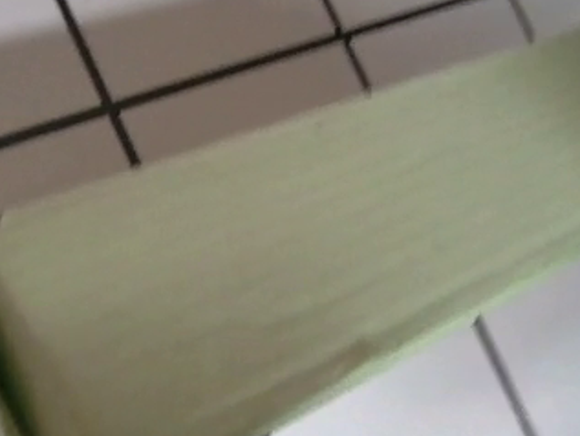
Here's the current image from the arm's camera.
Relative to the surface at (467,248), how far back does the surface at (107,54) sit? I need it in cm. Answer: 9.5 cm.
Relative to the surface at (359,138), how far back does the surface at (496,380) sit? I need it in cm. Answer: 14.4 cm.
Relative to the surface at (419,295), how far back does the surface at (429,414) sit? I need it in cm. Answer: 13.3 cm.
